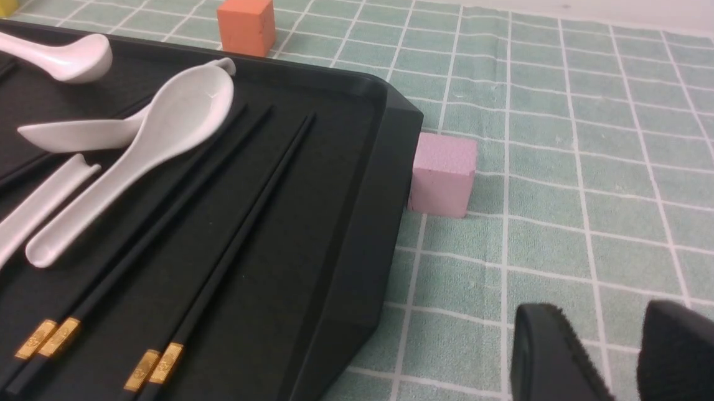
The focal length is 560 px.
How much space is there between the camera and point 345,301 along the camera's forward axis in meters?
0.264

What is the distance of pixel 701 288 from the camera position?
31.9 cm

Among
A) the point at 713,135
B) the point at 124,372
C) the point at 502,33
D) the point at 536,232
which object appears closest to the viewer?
the point at 124,372

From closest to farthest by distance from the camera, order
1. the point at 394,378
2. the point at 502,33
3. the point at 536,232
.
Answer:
the point at 394,378 < the point at 536,232 < the point at 502,33

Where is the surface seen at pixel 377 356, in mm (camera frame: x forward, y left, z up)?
(278, -10, -77)

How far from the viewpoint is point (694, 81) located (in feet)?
1.663

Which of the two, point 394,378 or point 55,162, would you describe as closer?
point 394,378

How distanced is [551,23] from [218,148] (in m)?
0.393

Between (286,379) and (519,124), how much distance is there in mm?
286

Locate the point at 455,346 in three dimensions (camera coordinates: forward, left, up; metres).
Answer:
(0.282, -0.050, -0.074)

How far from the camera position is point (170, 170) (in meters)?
0.373

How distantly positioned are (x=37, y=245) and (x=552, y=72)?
429 mm

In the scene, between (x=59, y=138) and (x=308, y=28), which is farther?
(x=308, y=28)

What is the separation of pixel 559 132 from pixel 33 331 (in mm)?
372

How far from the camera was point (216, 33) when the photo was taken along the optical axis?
542mm

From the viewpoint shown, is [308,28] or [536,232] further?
[308,28]

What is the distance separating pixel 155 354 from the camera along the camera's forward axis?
114 mm

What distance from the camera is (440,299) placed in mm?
307

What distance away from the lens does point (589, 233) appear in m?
0.351

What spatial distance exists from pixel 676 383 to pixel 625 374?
194 mm

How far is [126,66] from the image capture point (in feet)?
1.573

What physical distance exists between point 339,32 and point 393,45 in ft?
0.202

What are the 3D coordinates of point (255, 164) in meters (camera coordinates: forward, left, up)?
(0.384, 0.068, 0.024)
